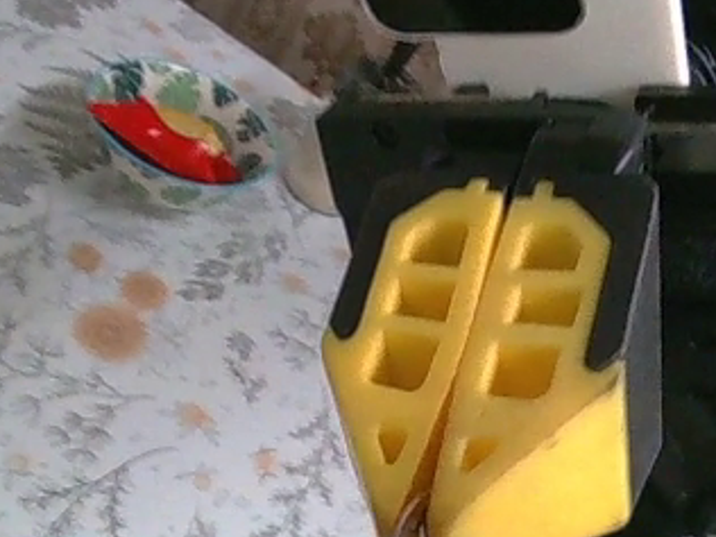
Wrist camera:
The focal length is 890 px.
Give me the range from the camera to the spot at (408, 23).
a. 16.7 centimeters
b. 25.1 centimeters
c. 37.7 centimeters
a

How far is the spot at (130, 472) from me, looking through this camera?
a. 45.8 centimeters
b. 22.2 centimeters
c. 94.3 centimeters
a

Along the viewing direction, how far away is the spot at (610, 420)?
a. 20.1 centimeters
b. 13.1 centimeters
b

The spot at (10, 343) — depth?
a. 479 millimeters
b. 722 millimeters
a

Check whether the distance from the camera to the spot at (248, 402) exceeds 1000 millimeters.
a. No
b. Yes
a

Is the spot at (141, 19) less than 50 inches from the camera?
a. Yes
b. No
a

